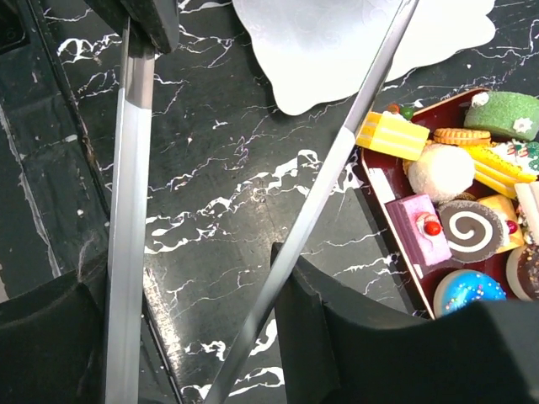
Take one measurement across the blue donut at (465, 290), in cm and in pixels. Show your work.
Physical size ≈ 5.9 cm
Edges: (433, 297), (495, 281)
Size in pixels = √((495 − 433)² + (297 − 281)²) = 64 px
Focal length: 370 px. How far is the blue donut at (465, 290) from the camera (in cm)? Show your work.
Distance from the camera = focal length × physical size / size in pixels = 370 × 5.9 / 64 = 34.1 cm
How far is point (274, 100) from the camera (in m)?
0.385
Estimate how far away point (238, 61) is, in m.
0.388
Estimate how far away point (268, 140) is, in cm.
38.2
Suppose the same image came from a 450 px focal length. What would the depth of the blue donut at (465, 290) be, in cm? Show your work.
Distance from the camera = focal length × physical size / size in pixels = 450 × 5.9 / 64 = 41.5 cm
